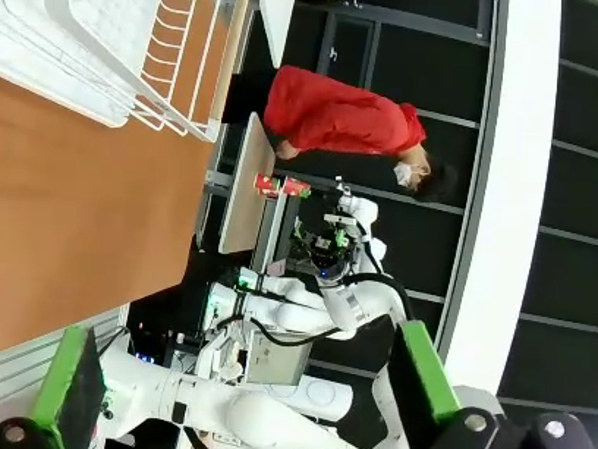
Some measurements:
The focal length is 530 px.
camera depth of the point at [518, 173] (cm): 354
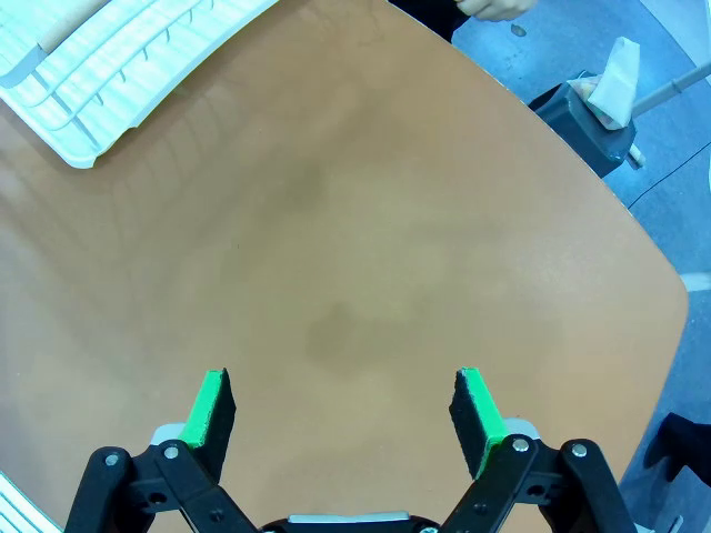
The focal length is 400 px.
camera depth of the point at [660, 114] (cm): 149
